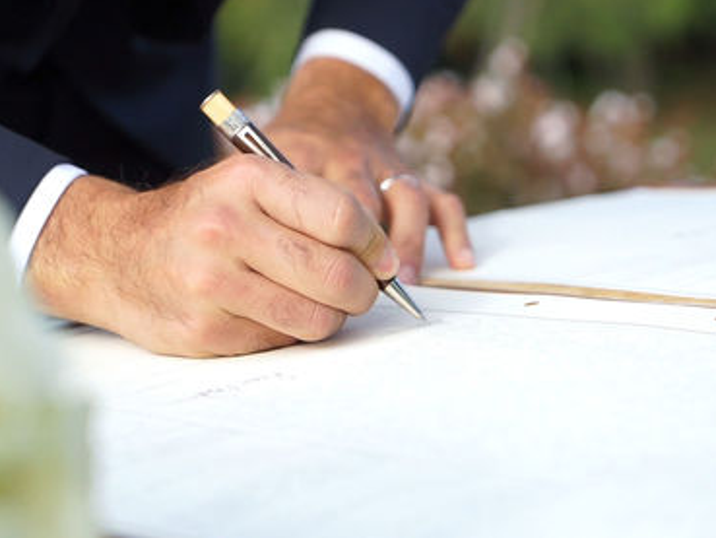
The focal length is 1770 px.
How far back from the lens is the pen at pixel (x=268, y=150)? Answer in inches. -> 28.1 in.
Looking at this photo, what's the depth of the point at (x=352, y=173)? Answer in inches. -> 34.0 in.
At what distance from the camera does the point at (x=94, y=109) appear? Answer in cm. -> 106.1 cm.
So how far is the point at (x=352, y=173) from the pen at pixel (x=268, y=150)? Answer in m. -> 0.153 m.
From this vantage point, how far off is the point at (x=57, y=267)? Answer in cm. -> 70.4 cm.
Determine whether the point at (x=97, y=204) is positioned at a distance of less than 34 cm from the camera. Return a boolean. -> False
